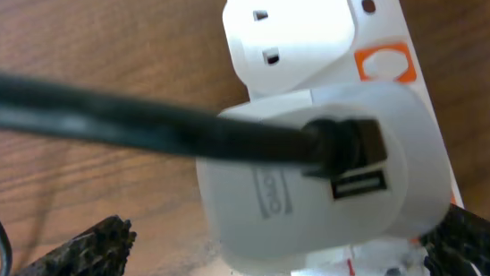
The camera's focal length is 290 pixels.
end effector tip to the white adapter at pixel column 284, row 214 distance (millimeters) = 23
